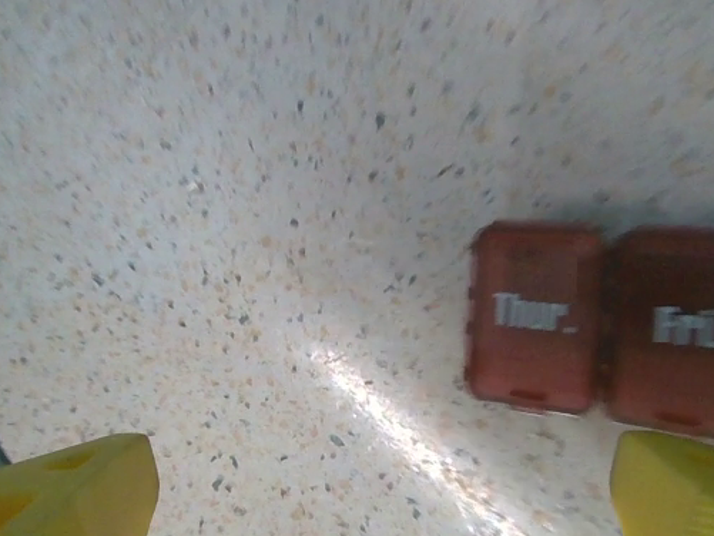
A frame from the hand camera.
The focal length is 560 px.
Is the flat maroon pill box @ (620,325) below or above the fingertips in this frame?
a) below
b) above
b)
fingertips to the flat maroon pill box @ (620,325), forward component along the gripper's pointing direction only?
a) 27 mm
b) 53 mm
a)
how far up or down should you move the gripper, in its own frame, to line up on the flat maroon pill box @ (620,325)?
9 mm up
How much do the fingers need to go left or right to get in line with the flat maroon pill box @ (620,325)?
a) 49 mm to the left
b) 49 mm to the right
b)
